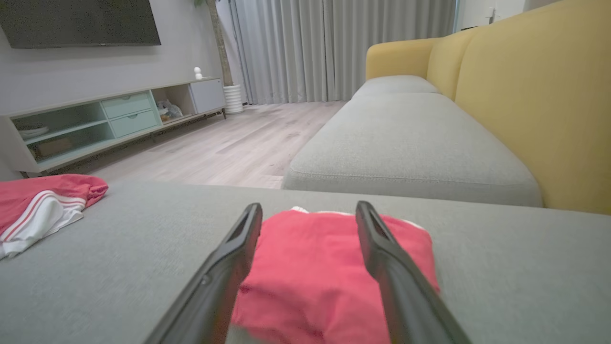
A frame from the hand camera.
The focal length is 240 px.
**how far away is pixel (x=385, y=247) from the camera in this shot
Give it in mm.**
78 millimetres

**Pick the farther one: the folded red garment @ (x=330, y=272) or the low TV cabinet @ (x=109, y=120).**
the low TV cabinet

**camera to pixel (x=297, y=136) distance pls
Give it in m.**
2.036 metres

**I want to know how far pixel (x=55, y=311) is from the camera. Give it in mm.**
215 millimetres

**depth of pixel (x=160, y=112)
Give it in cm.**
228.5 centimetres

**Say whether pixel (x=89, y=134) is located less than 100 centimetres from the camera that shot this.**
no

